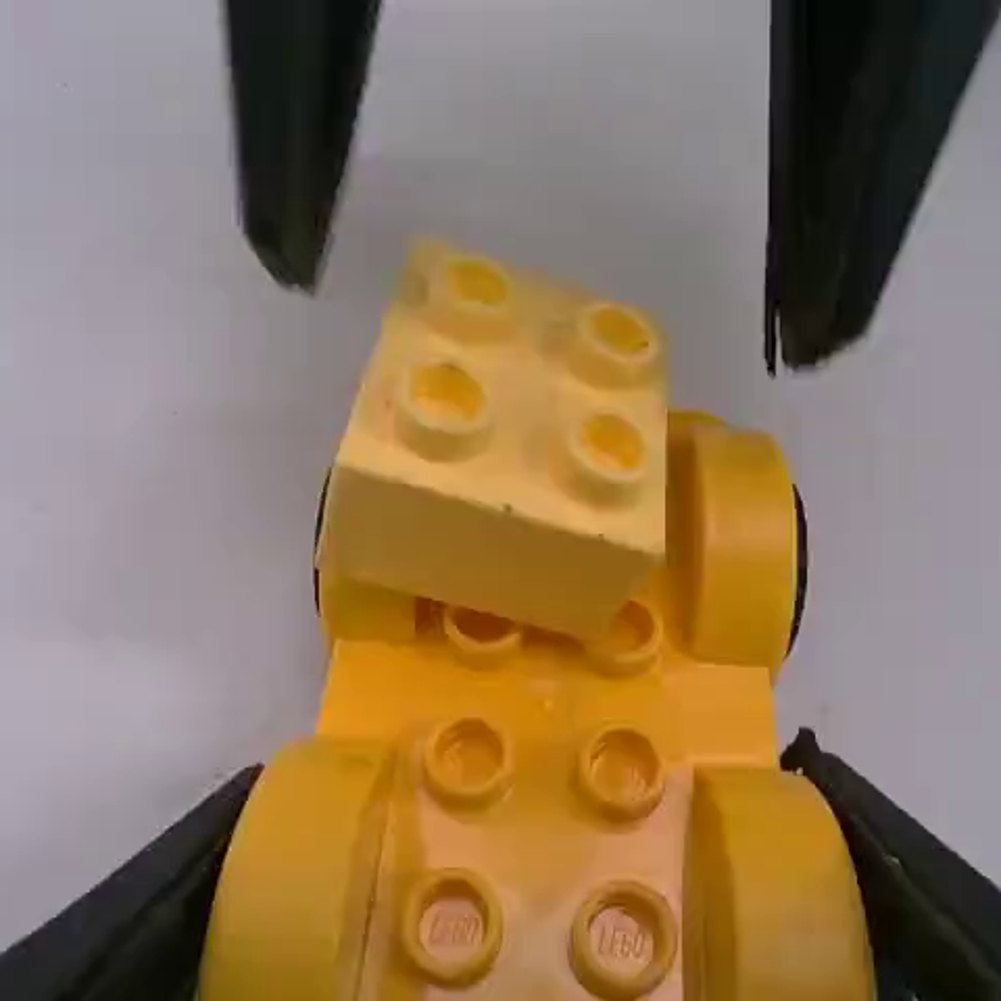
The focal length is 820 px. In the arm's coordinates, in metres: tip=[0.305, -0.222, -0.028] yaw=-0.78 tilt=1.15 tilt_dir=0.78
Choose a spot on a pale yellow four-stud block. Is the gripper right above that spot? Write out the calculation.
Pale yellow four-stud block: pixel (509, 428)
Going straight down, the gripper lands at: (537, 804)
Error right in the image ≈ -0.003 m
Error up in the image ≈ 0.025 m
Image right, in the arm's axes = (cos(yaw), sin(yaw)) = (cos(-0.78), sin(-0.78)) = (0.711, -0.703)
Image up, in the arm's axes = (-sin(yaw), cos(yaw)) = (0.703, 0.711)
Move = error right × image right + error up × image up = -0.003 × (0.711, -0.703) + 0.025 × (0.703, 0.711) = (0.015, 0.020) m
Goal = tip + move = (0.305, -0.222) + (0.015, 0.020) = (0.320, -0.202) m
Length of the move = √(0.015² + 0.020²) = 0.025 m
Lined up (within 0.02 m)? 0.025 ≥ 0.02, so no
